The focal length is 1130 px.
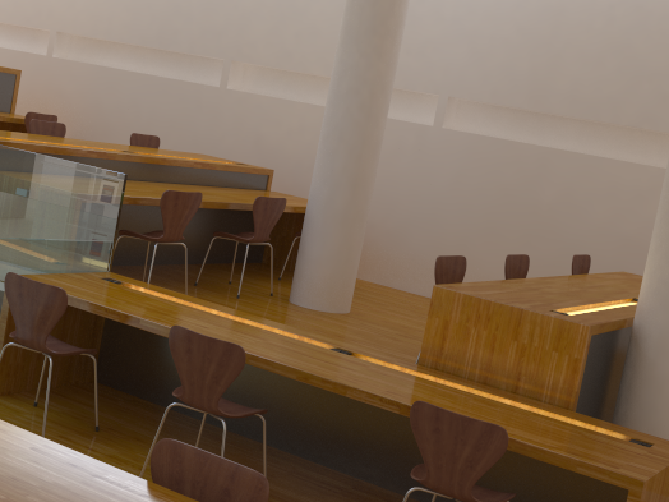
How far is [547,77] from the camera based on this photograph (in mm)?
8784

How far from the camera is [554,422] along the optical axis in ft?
15.2

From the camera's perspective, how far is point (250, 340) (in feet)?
16.8

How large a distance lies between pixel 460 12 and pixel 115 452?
5.33m

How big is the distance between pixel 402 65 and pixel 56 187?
154 inches

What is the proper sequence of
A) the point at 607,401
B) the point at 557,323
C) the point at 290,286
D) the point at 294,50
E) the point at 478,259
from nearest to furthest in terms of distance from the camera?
the point at 557,323 < the point at 607,401 < the point at 290,286 < the point at 478,259 < the point at 294,50

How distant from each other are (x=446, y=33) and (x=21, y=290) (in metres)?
5.10

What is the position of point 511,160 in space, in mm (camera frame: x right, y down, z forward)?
(1395, -717, 8933)

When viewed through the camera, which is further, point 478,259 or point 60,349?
point 478,259

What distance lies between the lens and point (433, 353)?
527cm

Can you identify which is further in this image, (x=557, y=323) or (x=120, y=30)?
(x=120, y=30)

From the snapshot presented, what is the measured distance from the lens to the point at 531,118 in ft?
29.8

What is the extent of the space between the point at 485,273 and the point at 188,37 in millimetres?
3670

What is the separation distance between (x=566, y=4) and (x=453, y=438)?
17.9ft

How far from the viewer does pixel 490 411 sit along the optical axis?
4.61 metres

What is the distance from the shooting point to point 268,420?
5.65 metres

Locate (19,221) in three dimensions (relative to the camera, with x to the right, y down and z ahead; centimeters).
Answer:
(-181, -17, 648)

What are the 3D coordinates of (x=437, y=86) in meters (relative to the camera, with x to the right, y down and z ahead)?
(0.84, -1.35, 9.25)

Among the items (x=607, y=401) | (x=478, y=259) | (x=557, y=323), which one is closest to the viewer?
(x=557, y=323)

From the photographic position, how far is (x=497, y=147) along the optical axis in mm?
8995

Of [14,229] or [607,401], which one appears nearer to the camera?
[607,401]

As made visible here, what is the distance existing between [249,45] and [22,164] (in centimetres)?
407

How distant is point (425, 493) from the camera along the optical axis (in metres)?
5.23
